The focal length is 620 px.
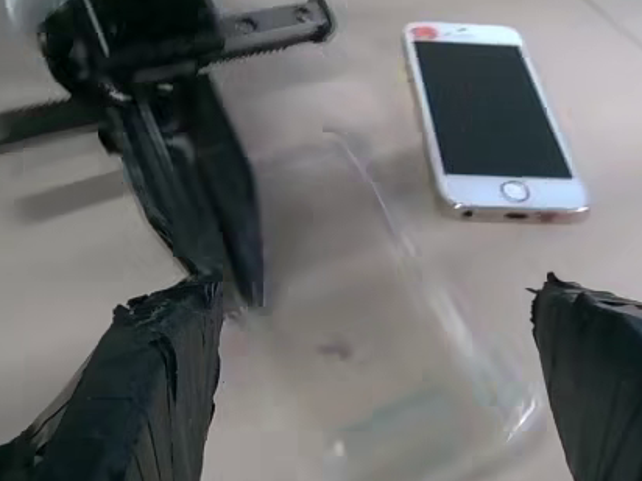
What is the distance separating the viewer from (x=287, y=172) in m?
0.229

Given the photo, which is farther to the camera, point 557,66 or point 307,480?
point 557,66

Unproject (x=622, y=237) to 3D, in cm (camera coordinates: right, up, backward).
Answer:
(11.0, 0.1, -22.4)

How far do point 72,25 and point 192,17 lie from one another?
1.34 inches

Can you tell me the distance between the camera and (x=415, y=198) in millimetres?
230

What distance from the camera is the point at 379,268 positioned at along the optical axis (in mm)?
205

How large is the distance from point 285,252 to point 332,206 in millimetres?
29

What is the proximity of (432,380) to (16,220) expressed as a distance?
0.140m

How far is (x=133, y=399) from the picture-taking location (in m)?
0.064

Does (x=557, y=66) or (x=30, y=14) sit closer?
(x=30, y=14)

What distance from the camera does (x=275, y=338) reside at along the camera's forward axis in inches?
7.20

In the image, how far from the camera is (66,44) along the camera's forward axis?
0.179 metres

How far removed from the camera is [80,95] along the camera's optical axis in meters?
0.190

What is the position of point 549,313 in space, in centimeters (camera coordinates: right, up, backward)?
(3.6, -1.2, -9.6)

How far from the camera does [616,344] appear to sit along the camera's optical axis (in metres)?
0.076

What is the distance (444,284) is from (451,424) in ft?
0.163
